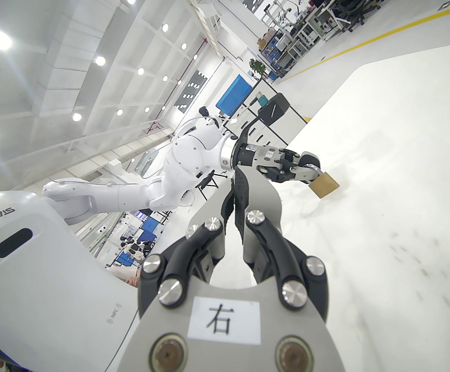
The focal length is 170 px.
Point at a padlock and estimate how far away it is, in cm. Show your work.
Pixel: (324, 184)
Edges: (310, 187), (325, 172)
Span in the image = √((325 − 310)² + (187 − 172)²) = 21 px
True span ≈ 3.8 cm
Distance from the camera = focal length × true span / span in the image = 170 × 3.8 / 21 = 30.8 cm
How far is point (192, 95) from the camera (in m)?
5.749
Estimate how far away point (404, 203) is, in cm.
19.3
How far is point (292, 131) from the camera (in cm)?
218.8
